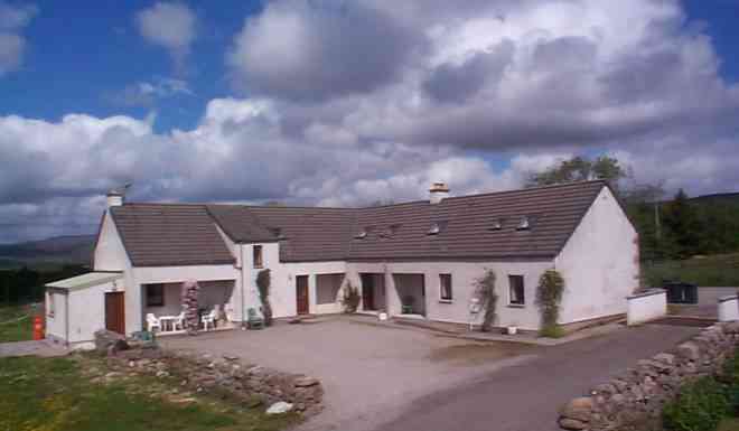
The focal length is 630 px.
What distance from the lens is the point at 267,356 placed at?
20.6 metres

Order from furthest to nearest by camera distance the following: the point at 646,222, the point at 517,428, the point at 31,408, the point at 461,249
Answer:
1. the point at 646,222
2. the point at 461,249
3. the point at 31,408
4. the point at 517,428

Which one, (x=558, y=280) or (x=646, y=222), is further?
(x=646, y=222)

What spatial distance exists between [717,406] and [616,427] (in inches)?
79.4

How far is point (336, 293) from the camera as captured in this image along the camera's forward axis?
33.6m

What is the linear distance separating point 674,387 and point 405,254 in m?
17.4

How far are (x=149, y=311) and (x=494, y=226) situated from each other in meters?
15.4

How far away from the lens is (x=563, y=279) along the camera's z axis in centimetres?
2283

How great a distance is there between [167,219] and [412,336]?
43.6ft

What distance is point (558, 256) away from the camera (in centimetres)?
2269

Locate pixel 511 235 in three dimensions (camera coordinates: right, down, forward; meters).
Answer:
(5.67, 0.81, 25.25)

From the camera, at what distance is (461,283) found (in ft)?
86.0

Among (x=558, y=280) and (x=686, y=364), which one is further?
(x=558, y=280)

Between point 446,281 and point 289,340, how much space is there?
7.54 meters

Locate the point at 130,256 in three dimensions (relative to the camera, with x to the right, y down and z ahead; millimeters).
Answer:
(-10036, 1739, 26469)

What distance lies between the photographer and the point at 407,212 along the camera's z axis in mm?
32531

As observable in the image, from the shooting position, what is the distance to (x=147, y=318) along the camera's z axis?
27.0 metres

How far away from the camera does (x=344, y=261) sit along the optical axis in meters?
33.0

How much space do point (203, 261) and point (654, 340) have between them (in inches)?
727

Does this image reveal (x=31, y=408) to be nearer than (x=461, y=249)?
Yes

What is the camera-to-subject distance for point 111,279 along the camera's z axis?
85.4ft

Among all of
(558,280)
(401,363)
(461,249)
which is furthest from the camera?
(461,249)

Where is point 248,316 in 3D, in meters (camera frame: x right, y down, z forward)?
(-5.54, 4.60, 28.77)
